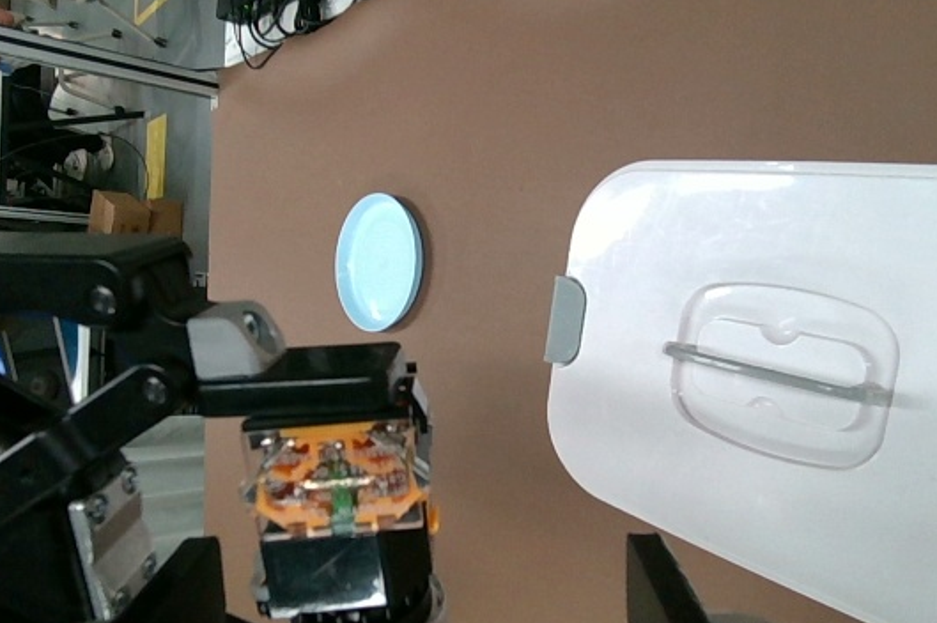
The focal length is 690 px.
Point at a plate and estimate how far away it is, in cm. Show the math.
Position in the image: (381, 241)
Endpoints: (379, 193), (379, 330)
Apparent span = 330 - 193 = 137 px
Real span ≈ 18.1 cm
Depth = focal length · real span / apparent span = 690 · 18.1 / 137 = 91.2 cm
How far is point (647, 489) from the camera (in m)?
0.45
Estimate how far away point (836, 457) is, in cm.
36.8
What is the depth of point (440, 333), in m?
0.84
